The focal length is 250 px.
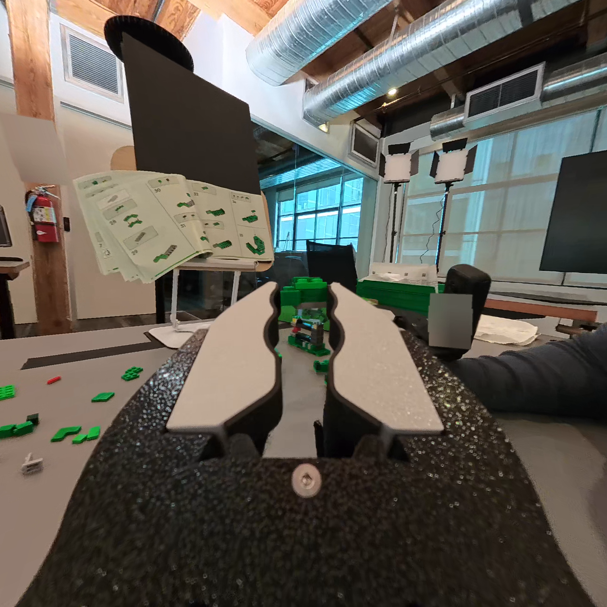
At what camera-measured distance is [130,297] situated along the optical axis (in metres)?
3.446

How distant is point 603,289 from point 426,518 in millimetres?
4533

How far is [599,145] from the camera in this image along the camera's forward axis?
9.642ft

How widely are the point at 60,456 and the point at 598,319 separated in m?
2.897

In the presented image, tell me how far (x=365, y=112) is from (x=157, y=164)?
4501 mm

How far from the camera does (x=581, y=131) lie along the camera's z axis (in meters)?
3.034

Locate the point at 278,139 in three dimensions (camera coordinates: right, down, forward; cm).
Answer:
(-43.4, -289.6, 450.8)

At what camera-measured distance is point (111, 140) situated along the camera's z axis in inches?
119.22

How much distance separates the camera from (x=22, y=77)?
5.468ft

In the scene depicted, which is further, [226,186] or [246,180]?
[246,180]

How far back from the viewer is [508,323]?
752mm

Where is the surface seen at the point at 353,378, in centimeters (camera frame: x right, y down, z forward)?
(1.5, 2.2, 7.5)

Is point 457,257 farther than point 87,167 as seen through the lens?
Yes

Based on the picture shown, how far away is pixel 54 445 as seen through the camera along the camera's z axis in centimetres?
22.6

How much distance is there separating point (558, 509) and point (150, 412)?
0.971ft

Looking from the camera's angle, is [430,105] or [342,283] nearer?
[342,283]

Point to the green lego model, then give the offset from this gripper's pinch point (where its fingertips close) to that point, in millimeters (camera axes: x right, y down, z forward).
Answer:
(309,341), offset (11, 87, 371)

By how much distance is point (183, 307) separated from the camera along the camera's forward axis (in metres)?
3.925

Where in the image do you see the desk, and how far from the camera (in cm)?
(44, 506), 17.1 cm
